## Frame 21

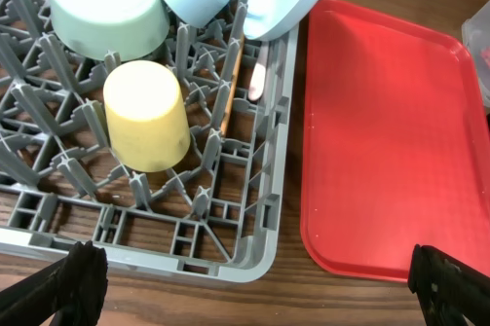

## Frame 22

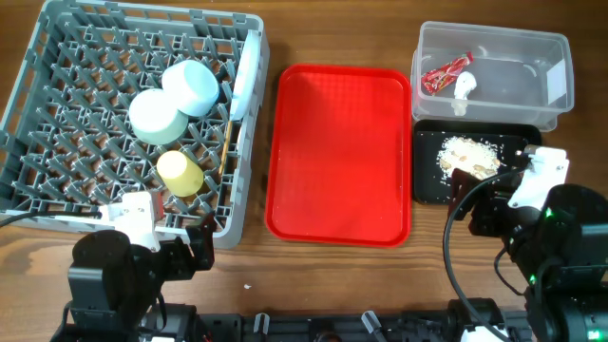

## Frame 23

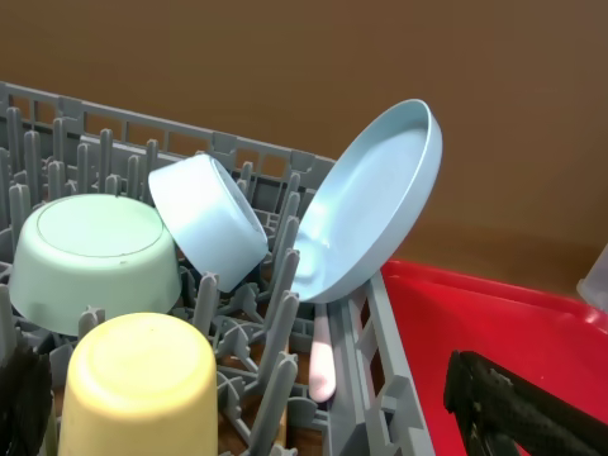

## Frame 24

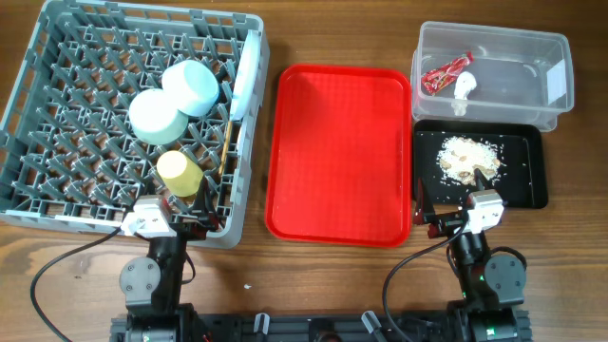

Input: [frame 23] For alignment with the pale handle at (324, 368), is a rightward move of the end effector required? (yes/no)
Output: Yes
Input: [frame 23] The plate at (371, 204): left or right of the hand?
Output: Right for the plate at (371, 204).
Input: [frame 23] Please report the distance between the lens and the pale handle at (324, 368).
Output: About 29.0 centimetres from the camera.
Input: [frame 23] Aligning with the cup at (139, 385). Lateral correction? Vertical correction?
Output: It needs 4.0 centimetres to the left and 4.5 centimetres down.
